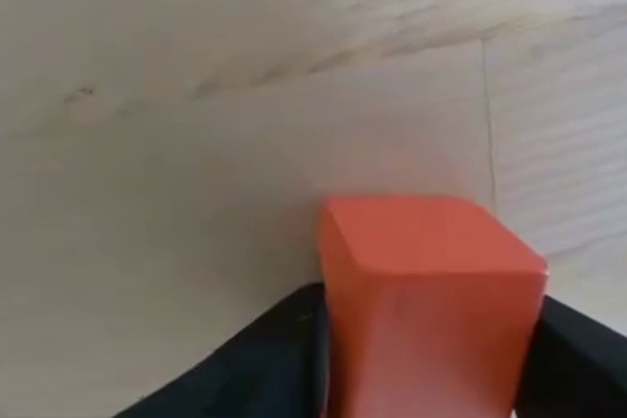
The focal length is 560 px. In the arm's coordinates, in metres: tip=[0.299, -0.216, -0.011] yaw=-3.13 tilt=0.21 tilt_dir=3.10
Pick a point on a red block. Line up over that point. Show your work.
Red block: at (420, 336)
Where the gripper would land: (414, 305)
Error right in the picture ≈ -0.007 m
Error up in the picture ≈ 0.011 m (measured in the arm's xy plane; from this camera angle, the point appears below the landing spot)
Picture right, in the arm's axes = (cos(yaw), sin(yaw)) = (cos(-3.13), sin(-3.13)) = (-1.000, -0.012)
Picture up, in the arm's axes = (-sin(yaw), cos(yaw)) = (0.012, -1.000)
Move = error right · picture right + error up · picture up = -0.007 · (-1.000, -0.012) + 0.011 · (0.012, -1.000) = (0.007, -0.011) m
Target = tip + move = (0.299, -0.216) + (0.007, -0.011) = (0.306, -0.227) m
Length of the move = √(0.007² + (-0.011)²) = 0.013 m
Lined up already (within 0.02 m)? 0.013 < 0.02, so yes
